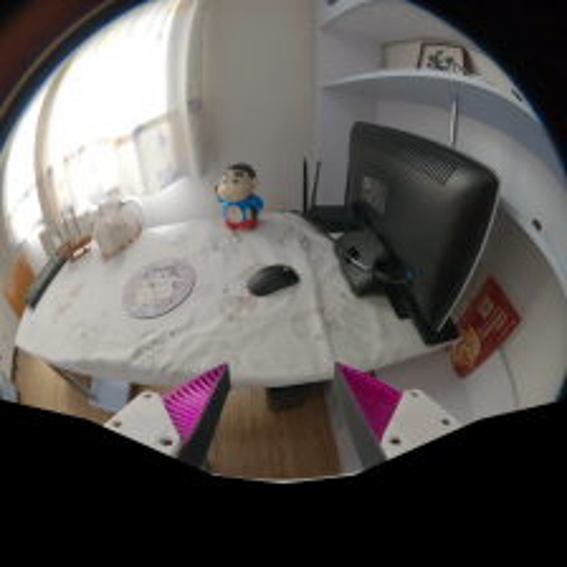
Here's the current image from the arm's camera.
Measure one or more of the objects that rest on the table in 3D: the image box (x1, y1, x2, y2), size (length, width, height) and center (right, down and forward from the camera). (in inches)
1. black computer mouse: [248, 266, 299, 296]; [4.7, 2.1, 1.4]; [-1.0, -0.4, 20.9] in

